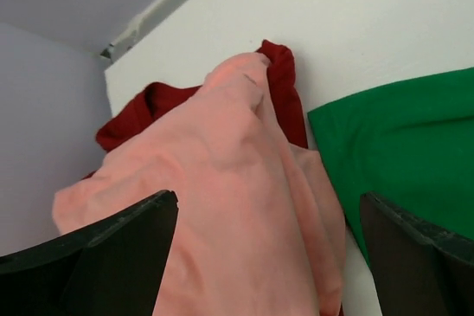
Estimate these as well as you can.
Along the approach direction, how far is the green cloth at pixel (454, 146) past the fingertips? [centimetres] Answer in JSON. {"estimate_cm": 5.7}
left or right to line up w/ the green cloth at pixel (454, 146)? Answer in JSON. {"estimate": "right"}
